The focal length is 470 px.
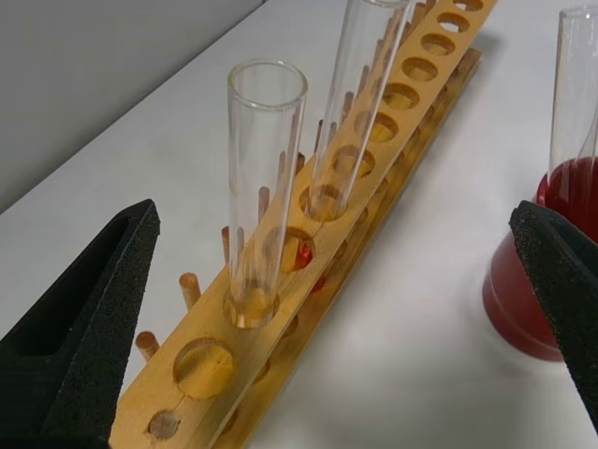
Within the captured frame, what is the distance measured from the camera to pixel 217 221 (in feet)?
1.013

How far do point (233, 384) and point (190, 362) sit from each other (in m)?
0.017

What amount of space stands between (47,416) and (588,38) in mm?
213

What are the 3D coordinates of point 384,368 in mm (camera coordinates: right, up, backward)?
(47, -79, -256)

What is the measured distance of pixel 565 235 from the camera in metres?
0.108

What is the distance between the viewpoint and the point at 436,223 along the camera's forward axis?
0.315 m

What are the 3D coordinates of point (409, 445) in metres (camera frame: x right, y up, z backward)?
(0.056, -0.111, -0.233)

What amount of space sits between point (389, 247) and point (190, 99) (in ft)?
0.654

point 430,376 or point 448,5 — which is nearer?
point 430,376

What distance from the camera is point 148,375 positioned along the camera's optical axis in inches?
6.37

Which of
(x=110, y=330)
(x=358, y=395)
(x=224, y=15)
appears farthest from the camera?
(x=224, y=15)

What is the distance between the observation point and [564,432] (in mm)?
240

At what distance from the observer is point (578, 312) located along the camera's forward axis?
95mm

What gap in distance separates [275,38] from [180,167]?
0.566ft

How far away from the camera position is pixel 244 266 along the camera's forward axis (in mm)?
150

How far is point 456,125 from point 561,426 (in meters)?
0.227

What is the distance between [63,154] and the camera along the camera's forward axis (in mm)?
336

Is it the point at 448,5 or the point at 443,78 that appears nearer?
the point at 443,78

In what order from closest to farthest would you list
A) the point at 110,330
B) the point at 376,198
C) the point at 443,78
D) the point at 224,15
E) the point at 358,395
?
the point at 110,330 < the point at 358,395 < the point at 443,78 < the point at 376,198 < the point at 224,15

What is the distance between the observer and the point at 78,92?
32.2 centimetres

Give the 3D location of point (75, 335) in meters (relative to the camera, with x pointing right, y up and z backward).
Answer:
(-0.038, -0.019, -0.079)

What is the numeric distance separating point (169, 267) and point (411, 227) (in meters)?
0.159

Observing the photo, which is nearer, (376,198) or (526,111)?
(376,198)
